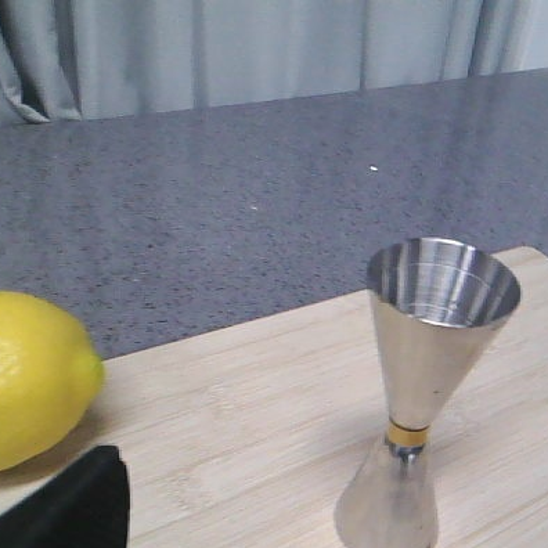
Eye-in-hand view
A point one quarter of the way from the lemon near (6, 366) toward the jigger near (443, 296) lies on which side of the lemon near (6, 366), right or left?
Right.
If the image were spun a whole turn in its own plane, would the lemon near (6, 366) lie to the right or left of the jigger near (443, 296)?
Left.
